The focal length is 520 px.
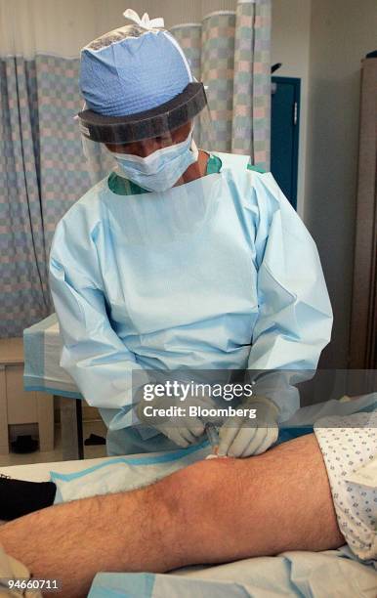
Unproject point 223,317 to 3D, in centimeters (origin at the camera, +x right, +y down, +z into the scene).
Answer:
(7, 4, 111)

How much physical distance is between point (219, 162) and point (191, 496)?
70 cm

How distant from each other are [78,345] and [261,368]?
41cm

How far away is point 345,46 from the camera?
7.77ft

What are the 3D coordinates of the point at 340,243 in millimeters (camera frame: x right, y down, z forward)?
(736, -267, 2506)

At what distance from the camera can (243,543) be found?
0.87 meters

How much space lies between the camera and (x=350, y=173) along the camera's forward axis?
7.82ft

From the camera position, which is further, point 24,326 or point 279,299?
point 24,326

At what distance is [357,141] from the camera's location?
2.26m

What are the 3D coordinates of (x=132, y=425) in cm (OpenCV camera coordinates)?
(-12, 28, 115)

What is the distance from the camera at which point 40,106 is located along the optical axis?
8.21ft

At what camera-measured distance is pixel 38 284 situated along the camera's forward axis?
2.74m

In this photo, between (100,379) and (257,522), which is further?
(100,379)

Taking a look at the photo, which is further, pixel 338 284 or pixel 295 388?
pixel 338 284

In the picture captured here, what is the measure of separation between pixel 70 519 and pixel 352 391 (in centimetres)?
85

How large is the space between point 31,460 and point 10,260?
1.02 meters

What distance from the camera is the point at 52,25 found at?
2.55 metres

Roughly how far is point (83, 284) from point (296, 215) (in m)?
0.50

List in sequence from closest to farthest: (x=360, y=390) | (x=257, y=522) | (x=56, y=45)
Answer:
(x=257, y=522) → (x=360, y=390) → (x=56, y=45)

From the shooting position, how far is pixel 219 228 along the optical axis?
1.10m

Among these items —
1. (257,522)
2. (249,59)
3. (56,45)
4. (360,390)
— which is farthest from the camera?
(56,45)

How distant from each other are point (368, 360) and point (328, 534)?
1.37m

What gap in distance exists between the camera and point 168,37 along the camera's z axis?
1000 mm
